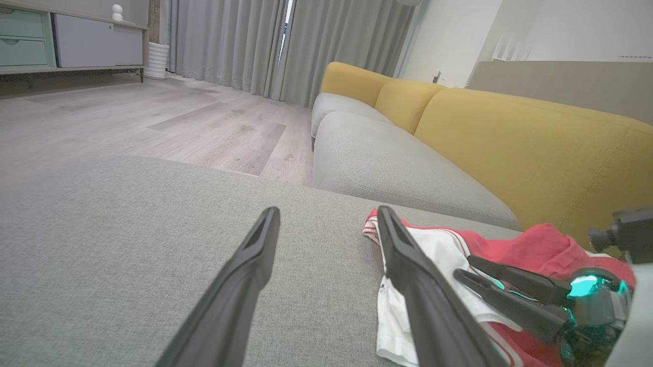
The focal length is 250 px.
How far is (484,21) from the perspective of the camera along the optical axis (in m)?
1.625

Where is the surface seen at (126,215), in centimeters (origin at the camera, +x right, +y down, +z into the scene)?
(-20.6, 2.1, 25.1)

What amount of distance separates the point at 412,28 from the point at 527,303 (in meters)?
3.595

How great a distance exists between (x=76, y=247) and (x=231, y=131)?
5.499ft

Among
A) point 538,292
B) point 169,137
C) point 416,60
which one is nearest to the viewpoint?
point 538,292

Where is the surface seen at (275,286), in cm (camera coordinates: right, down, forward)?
(-4.5, 8.0, 21.6)

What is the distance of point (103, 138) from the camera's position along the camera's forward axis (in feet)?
3.794

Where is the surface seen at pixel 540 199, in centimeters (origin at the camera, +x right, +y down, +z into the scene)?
(61.9, 1.3, 70.5)

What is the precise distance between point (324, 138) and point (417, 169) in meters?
0.487

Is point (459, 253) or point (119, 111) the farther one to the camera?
point (119, 111)

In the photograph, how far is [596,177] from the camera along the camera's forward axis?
0.596 m

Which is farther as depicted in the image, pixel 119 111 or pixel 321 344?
pixel 119 111

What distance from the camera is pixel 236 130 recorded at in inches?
70.48

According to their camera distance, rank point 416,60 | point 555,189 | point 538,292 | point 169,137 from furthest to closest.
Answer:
1. point 416,60
2. point 169,137
3. point 555,189
4. point 538,292

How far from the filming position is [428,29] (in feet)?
8.223

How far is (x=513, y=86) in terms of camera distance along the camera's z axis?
1305mm

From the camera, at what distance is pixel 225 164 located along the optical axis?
4.099 feet

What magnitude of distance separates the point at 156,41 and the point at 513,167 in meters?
3.304

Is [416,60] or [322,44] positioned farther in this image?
[322,44]

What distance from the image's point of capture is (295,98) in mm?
3432

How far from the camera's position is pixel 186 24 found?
9.717ft

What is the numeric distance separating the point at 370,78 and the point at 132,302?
275.5 centimetres

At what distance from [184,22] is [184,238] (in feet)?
12.505
